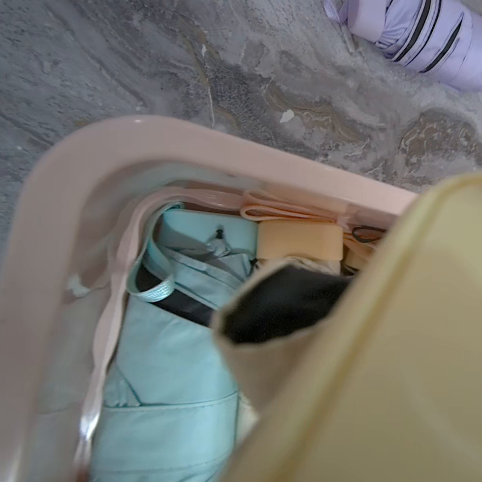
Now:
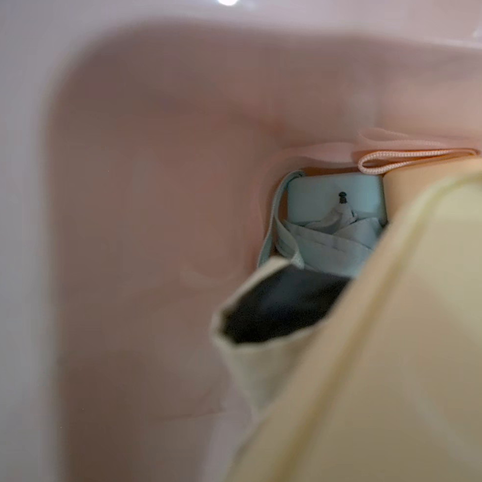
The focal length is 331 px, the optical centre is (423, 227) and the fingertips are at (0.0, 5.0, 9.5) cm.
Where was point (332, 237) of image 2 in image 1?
[205, 265]
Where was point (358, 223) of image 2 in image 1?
[230, 256]
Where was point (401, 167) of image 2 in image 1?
[276, 219]
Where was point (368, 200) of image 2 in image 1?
[242, 239]
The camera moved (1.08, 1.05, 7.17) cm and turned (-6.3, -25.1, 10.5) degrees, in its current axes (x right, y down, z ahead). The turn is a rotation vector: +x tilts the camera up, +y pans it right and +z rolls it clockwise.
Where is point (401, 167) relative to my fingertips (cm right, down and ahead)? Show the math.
Same point in image 1: (276, 219)
Lens distortion: small, but non-square pixels can throw off triangulation
Estimated depth ~ 15.2 cm
Right of the camera ~ -1.0 cm
Down from the camera ~ -2.6 cm
From the fingertips = (right, down, depth) - fingertips = (-1.0, -2.6, 15.2) - (0.0, 5.0, 9.5) = (-1.0, -7.6, 5.7) cm
Between the fingers? no
